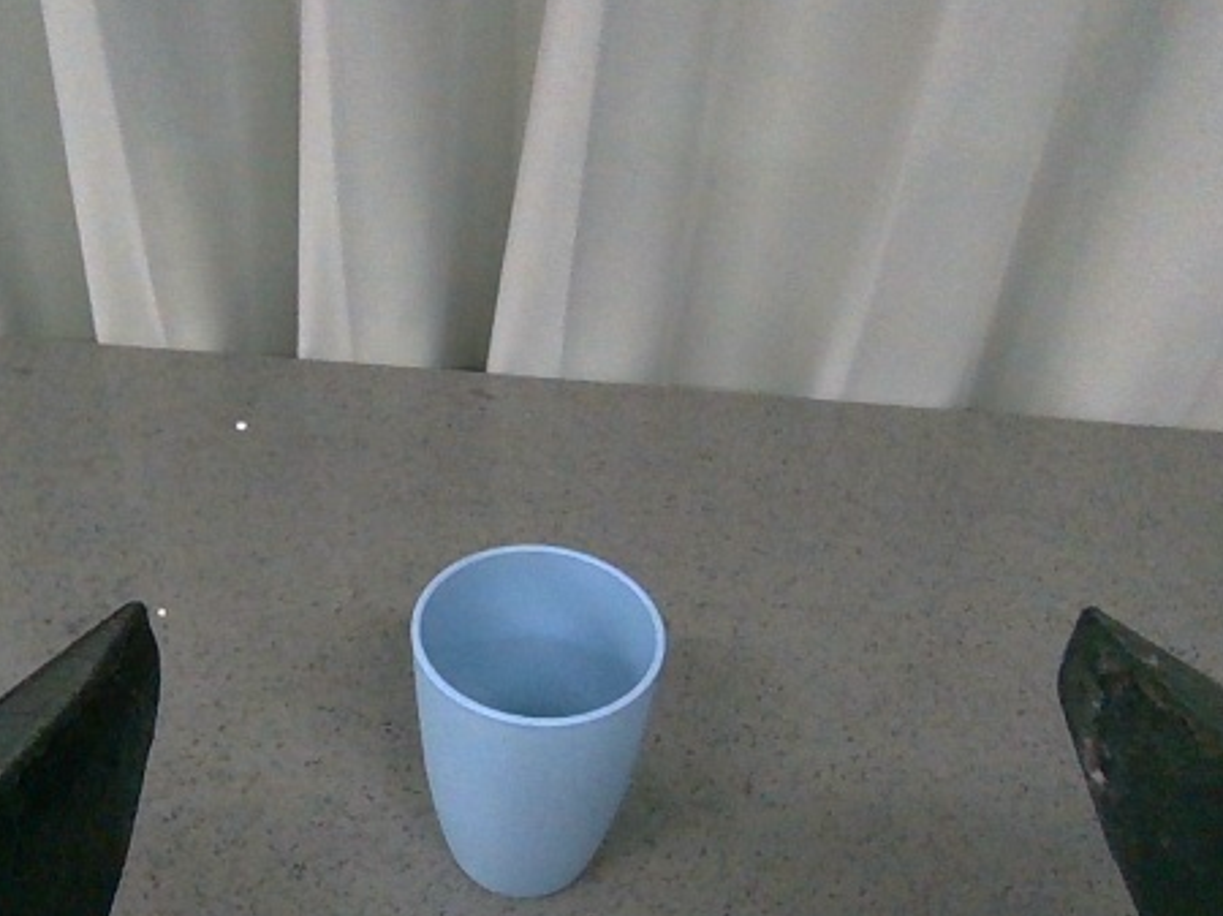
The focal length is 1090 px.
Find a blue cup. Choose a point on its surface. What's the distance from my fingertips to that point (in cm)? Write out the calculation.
Where the fingertips would meet: at (594, 647), depth ≈ 10.2 cm
Blue cup: at (539, 645), depth ≈ 38.5 cm
Forward = object depth - fingertip depth = 38.5 - 10.2 = 28.3 cm
Right of the fingertips ≈ 0.5 cm
Down from the fingertips ≈ 5.9 cm
Distance = sqrt(forward^2 + right^2 + down^2) = sqrt(28.3^2 + 0.5^2 + 5.9^2) = 28.9 cm
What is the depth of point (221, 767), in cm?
41.2
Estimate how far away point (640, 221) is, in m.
0.609
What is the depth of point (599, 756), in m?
0.316
